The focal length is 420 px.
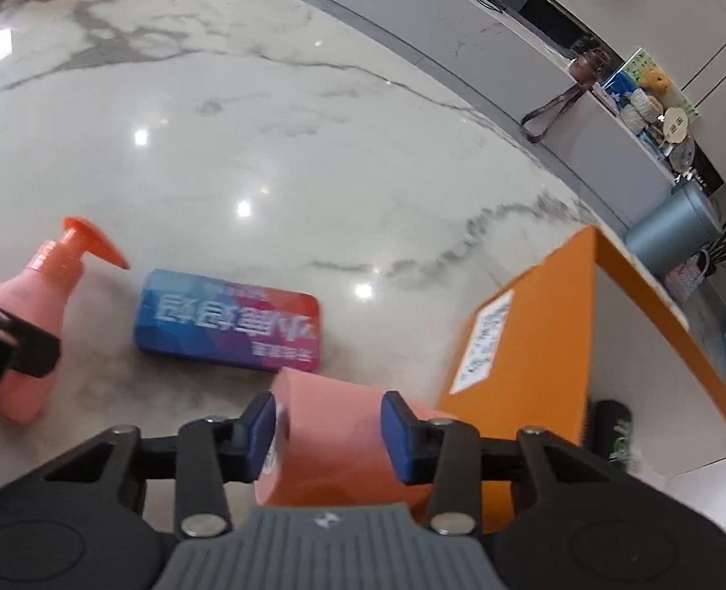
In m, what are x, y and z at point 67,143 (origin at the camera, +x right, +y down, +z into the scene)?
(-0.195, -0.104, 0.221)

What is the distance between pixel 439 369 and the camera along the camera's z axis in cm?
26.6

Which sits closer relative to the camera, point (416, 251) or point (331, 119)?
point (416, 251)

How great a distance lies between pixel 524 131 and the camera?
152.3 cm

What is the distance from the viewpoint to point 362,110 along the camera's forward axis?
1.208 ft

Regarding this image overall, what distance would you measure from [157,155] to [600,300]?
300 mm

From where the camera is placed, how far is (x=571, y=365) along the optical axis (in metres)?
0.154

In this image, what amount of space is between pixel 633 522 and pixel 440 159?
36.9 centimetres

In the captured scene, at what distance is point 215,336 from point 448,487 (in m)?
0.155

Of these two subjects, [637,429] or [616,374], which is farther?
[637,429]

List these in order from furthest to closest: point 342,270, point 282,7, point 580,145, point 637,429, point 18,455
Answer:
1. point 580,145
2. point 282,7
3. point 637,429
4. point 342,270
5. point 18,455

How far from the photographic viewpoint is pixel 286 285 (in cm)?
24.5

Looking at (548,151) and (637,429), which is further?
(548,151)

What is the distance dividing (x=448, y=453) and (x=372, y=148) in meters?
0.303

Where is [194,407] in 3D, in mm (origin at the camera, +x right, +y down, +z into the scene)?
(-81, 55, 190)

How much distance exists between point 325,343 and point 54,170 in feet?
0.675

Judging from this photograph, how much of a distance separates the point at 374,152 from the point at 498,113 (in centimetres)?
140.6

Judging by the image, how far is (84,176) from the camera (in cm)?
21.7

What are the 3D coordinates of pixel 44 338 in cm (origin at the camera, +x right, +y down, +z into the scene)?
(-11.8, 1.6, 12.6)

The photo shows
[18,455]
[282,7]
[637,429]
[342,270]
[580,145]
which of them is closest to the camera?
[18,455]

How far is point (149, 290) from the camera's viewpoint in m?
0.191

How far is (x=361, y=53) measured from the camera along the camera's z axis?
1.409 feet

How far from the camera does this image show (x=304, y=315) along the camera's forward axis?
22.2cm
